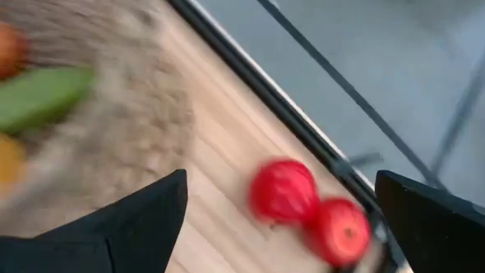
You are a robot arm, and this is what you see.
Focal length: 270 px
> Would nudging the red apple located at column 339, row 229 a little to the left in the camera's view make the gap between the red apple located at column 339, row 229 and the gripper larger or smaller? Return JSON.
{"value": "smaller"}
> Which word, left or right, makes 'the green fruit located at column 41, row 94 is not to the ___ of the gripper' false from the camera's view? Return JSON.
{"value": "left"}
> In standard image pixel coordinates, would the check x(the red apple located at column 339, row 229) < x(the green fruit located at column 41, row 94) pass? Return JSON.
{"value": "no"}
